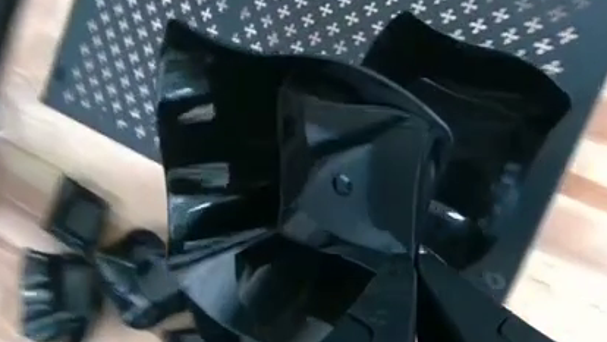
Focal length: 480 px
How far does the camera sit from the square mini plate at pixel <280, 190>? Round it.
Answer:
approximately 15 centimetres
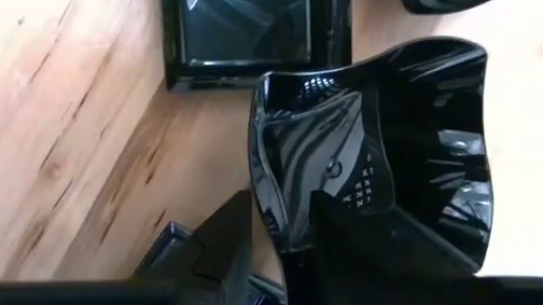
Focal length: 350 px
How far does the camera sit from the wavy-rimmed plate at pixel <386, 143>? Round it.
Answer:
approximately 12 centimetres
